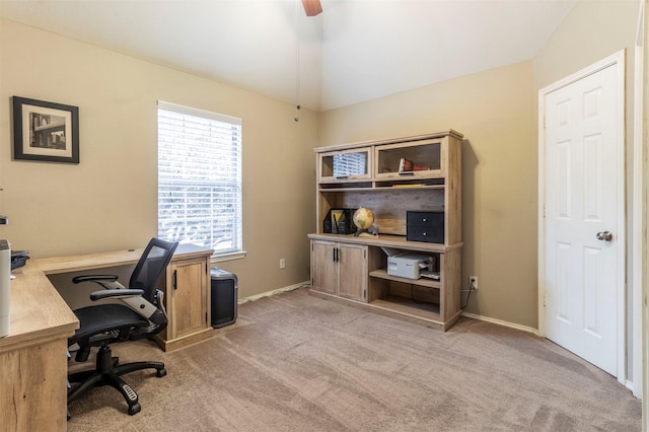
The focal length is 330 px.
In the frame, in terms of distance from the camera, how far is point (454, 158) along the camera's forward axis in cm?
318

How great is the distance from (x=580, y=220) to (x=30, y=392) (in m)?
3.31

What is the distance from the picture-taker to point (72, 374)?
6.75ft

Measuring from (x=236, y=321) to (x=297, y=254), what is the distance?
149cm

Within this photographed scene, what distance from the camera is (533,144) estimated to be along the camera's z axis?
9.68 feet

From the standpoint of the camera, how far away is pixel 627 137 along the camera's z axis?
83.9 inches

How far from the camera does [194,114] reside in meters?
3.36

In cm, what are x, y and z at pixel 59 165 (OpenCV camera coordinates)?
(-209, -40, 258)

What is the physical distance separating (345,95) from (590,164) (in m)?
2.78

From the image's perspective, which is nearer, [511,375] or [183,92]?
[511,375]

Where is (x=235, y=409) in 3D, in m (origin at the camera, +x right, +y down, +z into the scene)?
(-0.51, 1.12, 1.89)

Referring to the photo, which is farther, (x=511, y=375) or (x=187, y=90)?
(x=187, y=90)

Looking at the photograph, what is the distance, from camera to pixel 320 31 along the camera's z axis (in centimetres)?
363

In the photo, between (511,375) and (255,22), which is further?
(255,22)

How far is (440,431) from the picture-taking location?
171 centimetres

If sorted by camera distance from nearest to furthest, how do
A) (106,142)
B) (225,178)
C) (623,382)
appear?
(623,382)
(106,142)
(225,178)

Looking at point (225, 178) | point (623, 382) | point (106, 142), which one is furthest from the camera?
point (225, 178)

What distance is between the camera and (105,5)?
252 centimetres

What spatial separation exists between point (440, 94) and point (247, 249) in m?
2.79

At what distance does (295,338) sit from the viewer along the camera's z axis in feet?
9.32

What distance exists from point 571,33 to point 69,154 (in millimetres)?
4060

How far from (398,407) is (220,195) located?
2.72m

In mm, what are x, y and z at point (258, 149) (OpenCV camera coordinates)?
(-807, -807, 3973)
